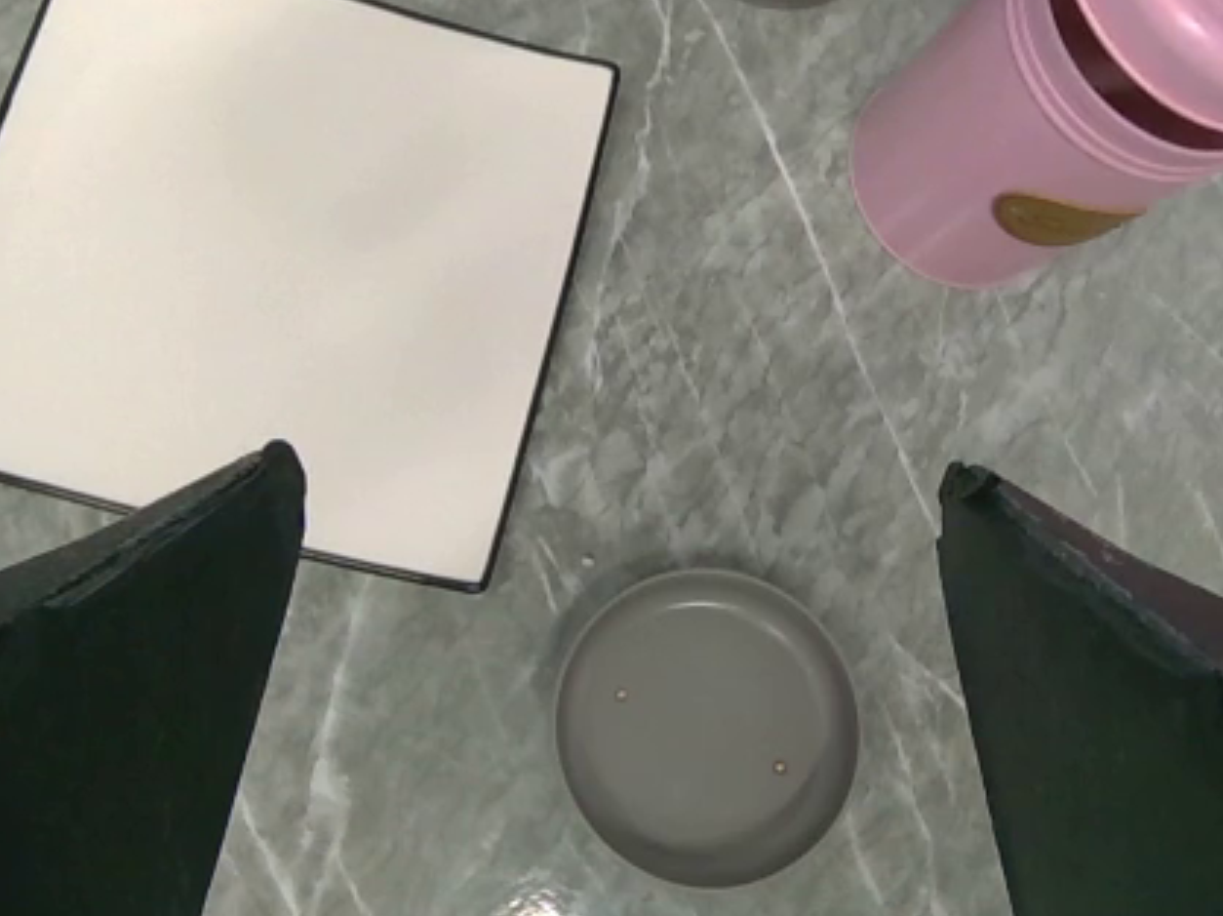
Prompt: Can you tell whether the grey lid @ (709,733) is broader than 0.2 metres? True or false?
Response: false

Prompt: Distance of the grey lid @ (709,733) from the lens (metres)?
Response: About 0.425 metres from the camera.

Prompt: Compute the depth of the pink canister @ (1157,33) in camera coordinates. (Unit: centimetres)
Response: Looks like 31.2 centimetres.

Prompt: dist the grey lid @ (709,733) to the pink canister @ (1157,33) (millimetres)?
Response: They're about 282 millimetres apart.

